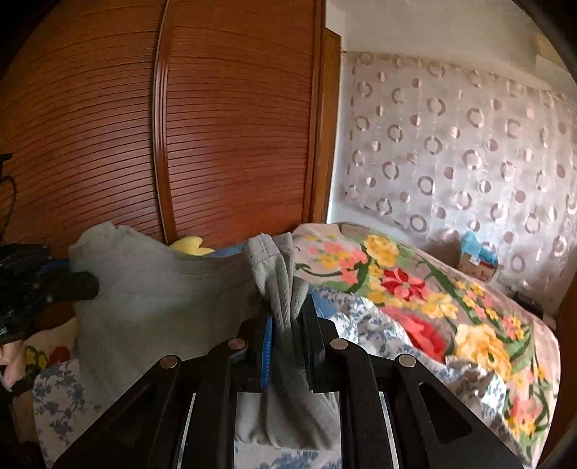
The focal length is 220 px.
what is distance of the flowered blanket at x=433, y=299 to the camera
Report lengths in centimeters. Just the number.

67

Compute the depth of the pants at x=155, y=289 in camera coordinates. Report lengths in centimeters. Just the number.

13

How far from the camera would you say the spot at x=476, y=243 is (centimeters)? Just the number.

114

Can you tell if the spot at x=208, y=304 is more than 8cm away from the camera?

yes

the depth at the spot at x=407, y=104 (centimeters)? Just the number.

123

